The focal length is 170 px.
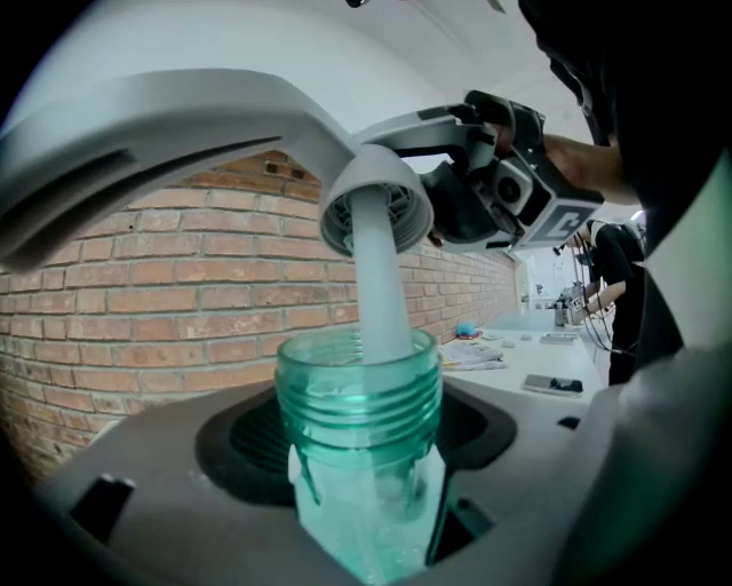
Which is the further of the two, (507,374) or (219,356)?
(507,374)

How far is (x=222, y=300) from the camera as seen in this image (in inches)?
12.29

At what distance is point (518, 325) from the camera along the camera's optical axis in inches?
34.87

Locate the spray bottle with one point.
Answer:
(360,395)

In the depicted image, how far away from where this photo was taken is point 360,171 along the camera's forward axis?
75 millimetres

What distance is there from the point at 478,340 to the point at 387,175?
91.1cm

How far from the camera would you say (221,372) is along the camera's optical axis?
0.293m

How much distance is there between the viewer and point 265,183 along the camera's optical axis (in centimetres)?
37.3

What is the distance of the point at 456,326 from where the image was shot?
855mm

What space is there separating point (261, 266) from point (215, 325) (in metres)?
0.167

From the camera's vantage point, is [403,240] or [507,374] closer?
[403,240]

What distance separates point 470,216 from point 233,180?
509mm

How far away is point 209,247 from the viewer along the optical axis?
30.0 cm

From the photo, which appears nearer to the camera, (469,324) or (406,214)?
(406,214)

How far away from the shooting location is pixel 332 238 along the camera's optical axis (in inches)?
4.14

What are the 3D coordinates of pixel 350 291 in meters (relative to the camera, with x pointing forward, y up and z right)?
(0.499, 0.004, -0.037)

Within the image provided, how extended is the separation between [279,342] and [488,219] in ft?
1.418

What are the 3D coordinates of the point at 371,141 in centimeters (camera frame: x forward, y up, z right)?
(9.6, 10.4, 0.5)
